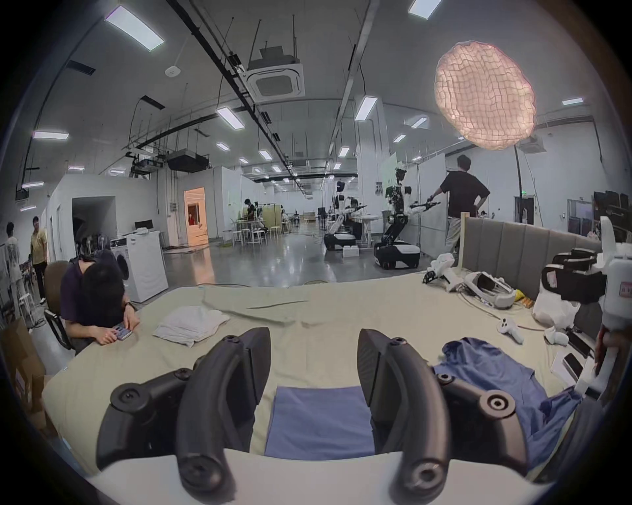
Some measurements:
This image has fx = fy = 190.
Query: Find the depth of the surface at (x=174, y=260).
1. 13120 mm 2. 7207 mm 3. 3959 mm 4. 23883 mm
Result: 3. 3959 mm
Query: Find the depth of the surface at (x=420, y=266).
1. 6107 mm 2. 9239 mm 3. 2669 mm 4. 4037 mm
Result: 3. 2669 mm
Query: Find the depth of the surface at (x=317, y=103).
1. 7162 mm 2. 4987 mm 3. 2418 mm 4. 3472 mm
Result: 2. 4987 mm
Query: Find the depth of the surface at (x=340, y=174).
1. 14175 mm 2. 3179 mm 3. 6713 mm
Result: 3. 6713 mm
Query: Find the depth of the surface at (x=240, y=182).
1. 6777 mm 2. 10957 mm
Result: 1. 6777 mm
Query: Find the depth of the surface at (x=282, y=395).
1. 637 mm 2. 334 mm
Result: 2. 334 mm
